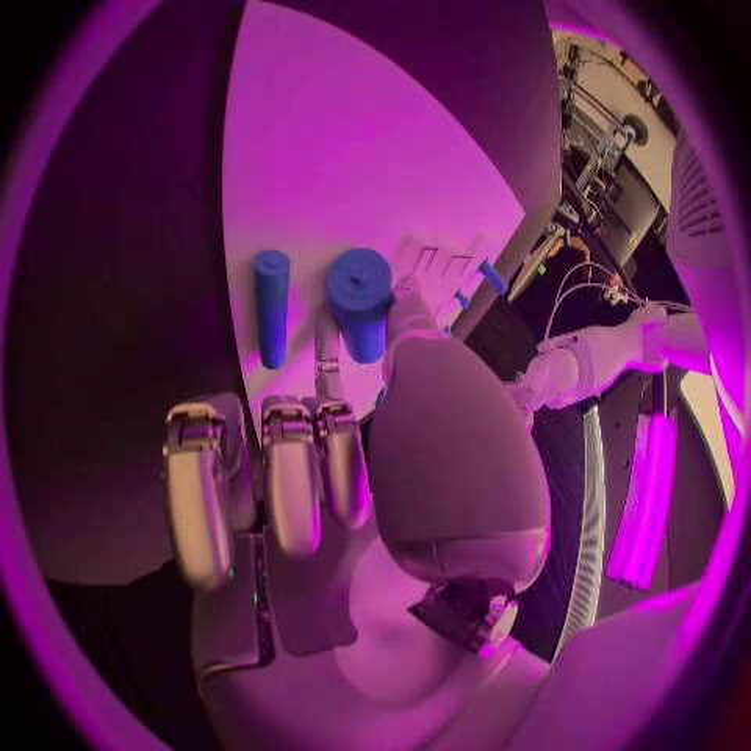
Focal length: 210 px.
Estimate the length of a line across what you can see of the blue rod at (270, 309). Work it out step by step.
Actual size: about 4.9 cm
Edges: (270, 251), (270, 368)
Size in the image = 368 - 251 = 117 px
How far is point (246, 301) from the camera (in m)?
0.08
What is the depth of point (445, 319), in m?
0.32
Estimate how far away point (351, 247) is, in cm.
10.5
